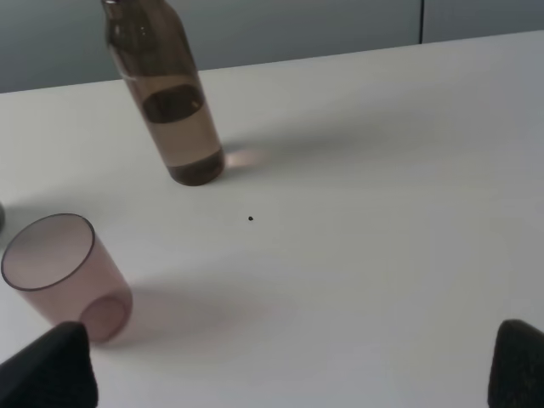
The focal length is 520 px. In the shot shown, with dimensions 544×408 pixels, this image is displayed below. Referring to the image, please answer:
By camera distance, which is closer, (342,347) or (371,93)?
(342,347)

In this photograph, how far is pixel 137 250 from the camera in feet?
1.604

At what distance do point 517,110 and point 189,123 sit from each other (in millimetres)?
344

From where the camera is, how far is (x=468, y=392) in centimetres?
36.1

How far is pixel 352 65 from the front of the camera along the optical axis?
65.7 cm

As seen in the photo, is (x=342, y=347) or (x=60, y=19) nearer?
(x=342, y=347)

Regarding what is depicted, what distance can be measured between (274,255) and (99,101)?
36.0 centimetres

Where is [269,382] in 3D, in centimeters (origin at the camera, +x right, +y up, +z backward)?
(-0.4, -13.1, -38.3)

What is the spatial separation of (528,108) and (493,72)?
73mm

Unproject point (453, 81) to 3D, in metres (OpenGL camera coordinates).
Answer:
(0.208, 0.144, -0.604)

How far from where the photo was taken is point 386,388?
0.369 meters

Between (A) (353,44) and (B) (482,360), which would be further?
(A) (353,44)

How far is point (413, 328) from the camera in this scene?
1.304ft

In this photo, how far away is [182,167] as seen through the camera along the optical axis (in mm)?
524

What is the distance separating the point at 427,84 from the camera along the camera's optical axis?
0.607 m

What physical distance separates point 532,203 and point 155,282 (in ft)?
1.123

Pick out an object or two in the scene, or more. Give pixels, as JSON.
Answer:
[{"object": "pink cup", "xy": [64, 275]}]

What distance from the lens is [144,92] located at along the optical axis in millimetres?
455
